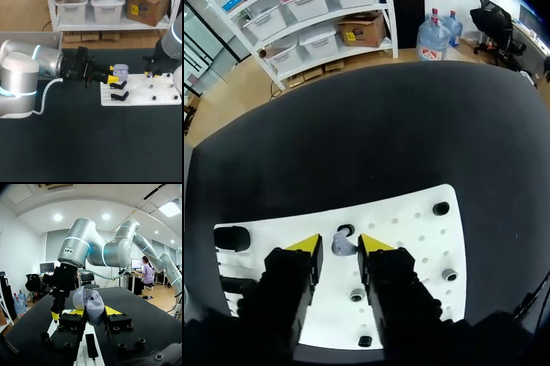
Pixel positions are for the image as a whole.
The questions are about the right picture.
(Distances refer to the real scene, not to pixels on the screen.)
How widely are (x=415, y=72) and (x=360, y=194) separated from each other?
0.175 meters

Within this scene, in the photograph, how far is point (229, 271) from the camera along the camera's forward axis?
0.421 feet

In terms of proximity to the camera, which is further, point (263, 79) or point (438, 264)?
point (263, 79)

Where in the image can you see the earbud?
[343, 244]

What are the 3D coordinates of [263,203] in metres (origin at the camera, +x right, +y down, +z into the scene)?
(-0.115, 0.024, 0.154)

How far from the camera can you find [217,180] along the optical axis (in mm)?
173

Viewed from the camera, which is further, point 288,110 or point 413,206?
point 288,110

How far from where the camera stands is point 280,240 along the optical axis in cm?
13.4

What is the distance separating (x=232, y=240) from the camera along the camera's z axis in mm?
116

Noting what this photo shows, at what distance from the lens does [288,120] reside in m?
0.177

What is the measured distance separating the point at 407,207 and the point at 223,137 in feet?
1.032

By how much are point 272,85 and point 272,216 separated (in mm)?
1814

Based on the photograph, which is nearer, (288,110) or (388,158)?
(388,158)

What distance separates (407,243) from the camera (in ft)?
0.406

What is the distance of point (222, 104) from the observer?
140.7 cm

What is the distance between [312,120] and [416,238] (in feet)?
0.541

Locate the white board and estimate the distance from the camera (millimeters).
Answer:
(415,229), 125 millimeters

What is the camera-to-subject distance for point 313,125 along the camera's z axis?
0.169 m

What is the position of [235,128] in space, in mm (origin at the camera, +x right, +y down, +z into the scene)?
(-220, -93, 195)
